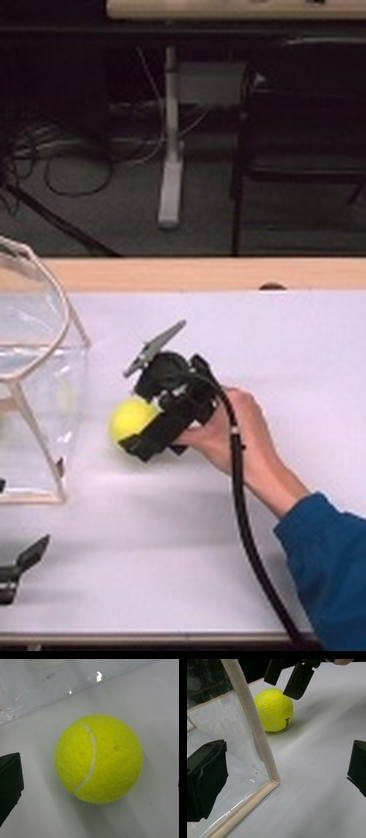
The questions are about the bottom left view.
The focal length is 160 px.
Question: How broad is the ball at [98, 758], in centimetres? Roughly is fine. Leave out the unit.
Answer: 6

Question: Compute the depth of the ball at [98, 758] in camera coordinates. (in centimetres) Roughly is fine. Leave out the unit.
Answer: 9

